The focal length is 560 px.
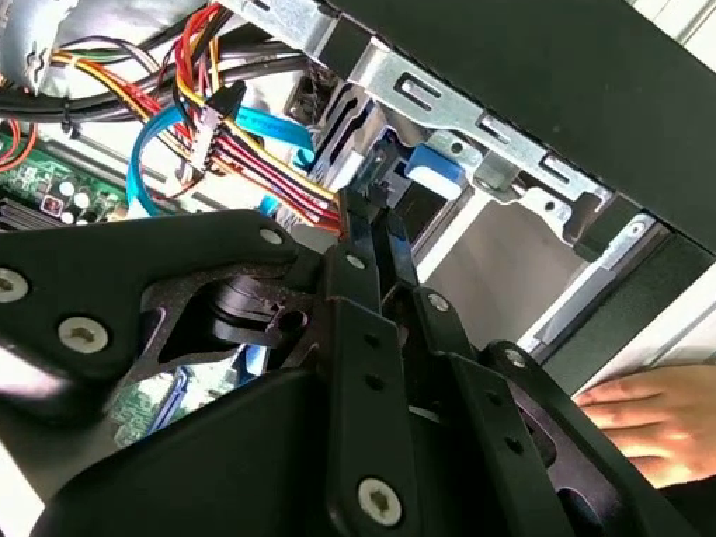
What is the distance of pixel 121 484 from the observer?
0.060m

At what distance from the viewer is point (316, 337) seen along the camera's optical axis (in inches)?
3.92

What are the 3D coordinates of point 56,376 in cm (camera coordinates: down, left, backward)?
(1.3, 3.5, -6.3)

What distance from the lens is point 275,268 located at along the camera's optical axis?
113 mm

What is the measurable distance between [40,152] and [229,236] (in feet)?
0.809

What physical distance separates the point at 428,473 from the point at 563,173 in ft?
0.344

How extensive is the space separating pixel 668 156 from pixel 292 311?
0.111 meters

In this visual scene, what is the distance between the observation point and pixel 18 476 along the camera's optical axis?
0.061 meters

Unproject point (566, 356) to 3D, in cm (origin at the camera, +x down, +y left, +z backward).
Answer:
(2.9, -6.8, -18.6)

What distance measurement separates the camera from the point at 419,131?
16.3cm

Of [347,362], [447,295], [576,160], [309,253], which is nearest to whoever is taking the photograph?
[347,362]

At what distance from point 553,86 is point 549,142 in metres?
0.015

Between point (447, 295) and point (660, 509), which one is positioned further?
point (447, 295)

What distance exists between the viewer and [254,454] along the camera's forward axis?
0.072 m

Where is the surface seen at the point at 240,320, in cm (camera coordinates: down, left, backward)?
(1.1, 2.4, -11.3)

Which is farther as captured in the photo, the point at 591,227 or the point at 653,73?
the point at 591,227

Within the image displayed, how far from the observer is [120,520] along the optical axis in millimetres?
56

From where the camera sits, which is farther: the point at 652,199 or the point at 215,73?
the point at 215,73

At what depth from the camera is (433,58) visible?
0.446 ft

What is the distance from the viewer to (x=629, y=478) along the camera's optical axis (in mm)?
100

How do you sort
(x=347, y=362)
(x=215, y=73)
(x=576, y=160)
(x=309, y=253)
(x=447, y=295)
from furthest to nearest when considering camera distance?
1. (x=447, y=295)
2. (x=215, y=73)
3. (x=576, y=160)
4. (x=309, y=253)
5. (x=347, y=362)

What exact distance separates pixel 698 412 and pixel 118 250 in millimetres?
450
